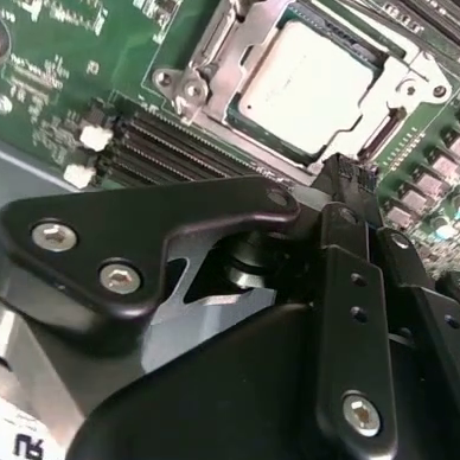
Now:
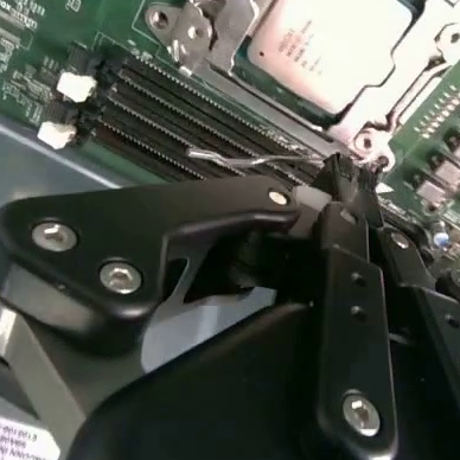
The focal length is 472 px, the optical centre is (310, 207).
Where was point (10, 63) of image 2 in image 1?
[39, 115]
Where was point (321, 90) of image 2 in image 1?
[300, 135]
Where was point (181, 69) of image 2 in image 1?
[183, 119]
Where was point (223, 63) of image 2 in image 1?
[217, 114]
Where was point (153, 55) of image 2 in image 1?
[159, 107]
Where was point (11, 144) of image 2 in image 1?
[40, 181]
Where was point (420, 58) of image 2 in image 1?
[383, 107]
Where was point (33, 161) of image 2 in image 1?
hidden
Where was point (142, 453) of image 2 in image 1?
on the gripper
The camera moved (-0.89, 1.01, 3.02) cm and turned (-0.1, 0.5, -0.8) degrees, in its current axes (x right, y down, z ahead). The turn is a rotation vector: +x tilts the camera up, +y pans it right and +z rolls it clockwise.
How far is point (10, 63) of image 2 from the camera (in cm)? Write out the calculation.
Same point in image 1: (39, 115)
Lens distortion: too large to triangulate
Depth ≈ 16.2 cm
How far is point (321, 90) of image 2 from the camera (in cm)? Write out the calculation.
Same point in image 1: (300, 135)
Lens distortion: small
With the camera's turn undone = (300, 135) rotated by (0.1, -0.5, 0.8) degrees = (297, 134)
Parallax in y = 134 − 90 = 44 px
Pixels from centre = 134 − 207 = -73 px
Depth = (focal length × move down − pixels from centre × move ahead) / parallax = (472 × 1.01 − (-73) × 3.02) / 44 = (476.72 − (-220.46)) / 44 = 697.18 / 44 = 15.8 cm
